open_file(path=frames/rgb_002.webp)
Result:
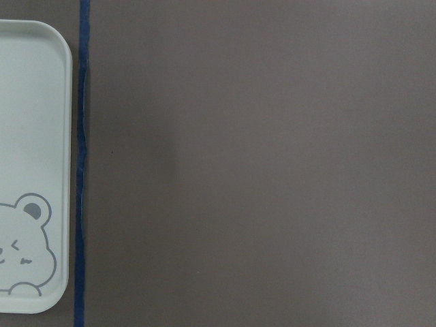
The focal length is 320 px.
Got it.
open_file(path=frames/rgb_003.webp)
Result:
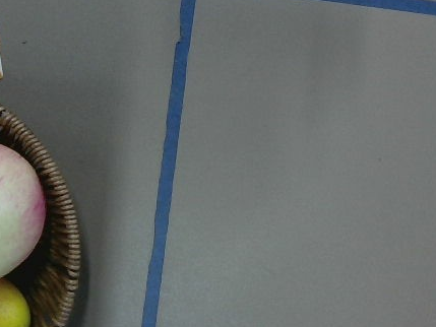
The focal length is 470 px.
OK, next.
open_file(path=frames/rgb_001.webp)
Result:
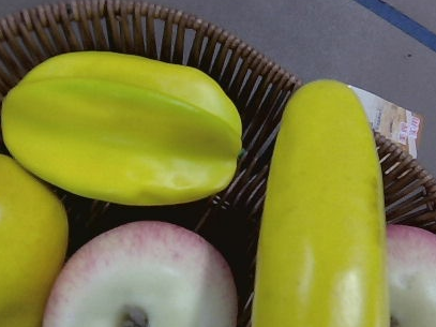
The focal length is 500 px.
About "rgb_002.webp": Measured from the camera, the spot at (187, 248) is 12.2 inches away.
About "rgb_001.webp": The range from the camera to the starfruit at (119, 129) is 8.3 inches.
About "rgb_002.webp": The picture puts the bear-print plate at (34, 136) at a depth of 11.7 inches.
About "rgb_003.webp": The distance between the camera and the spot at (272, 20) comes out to 13.0 inches.
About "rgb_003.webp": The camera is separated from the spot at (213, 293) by 13.9 inches.
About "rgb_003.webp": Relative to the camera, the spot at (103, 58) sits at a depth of 12.9 inches.
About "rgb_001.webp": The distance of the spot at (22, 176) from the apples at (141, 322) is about 3.1 inches.
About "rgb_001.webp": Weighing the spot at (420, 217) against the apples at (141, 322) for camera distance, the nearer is the apples at (141, 322).
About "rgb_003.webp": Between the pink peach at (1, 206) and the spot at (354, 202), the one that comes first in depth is the pink peach at (1, 206).
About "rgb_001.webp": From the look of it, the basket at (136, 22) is 9.5 inches from the camera.
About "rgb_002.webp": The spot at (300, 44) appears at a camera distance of 11.9 inches.
